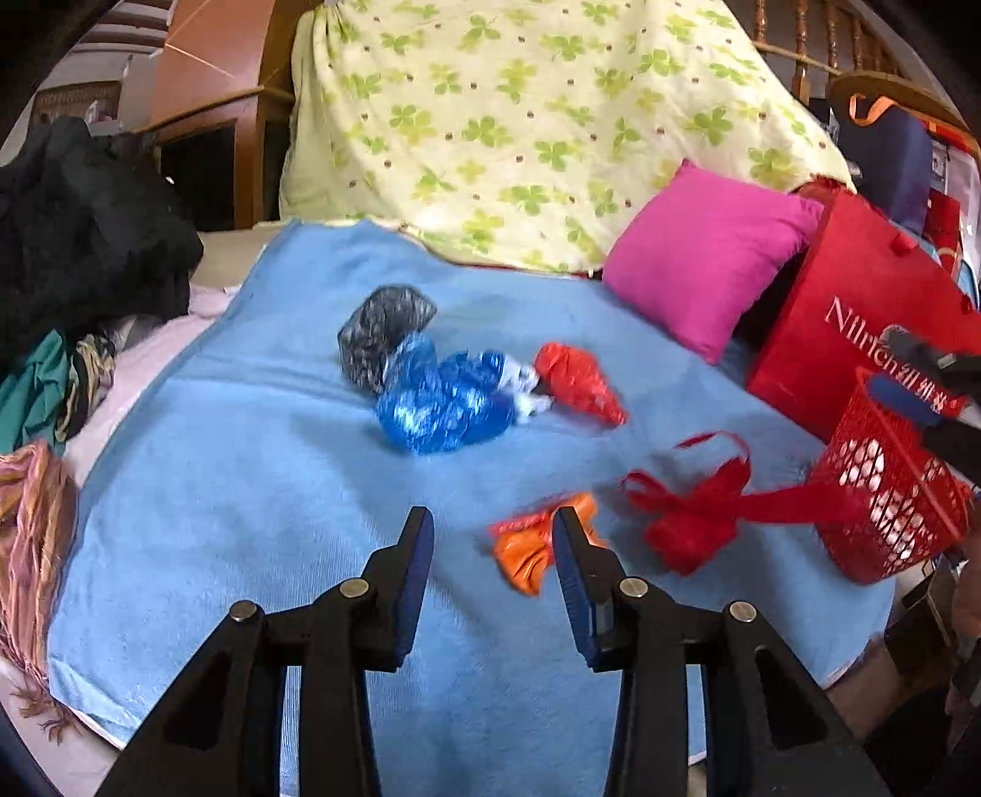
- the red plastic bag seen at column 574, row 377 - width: 4.9 centimetres.
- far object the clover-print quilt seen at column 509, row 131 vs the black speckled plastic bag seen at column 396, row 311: The clover-print quilt.
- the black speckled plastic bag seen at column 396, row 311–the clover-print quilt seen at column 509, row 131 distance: 89.1 centimetres.
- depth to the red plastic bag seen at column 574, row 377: 34.0 centimetres.
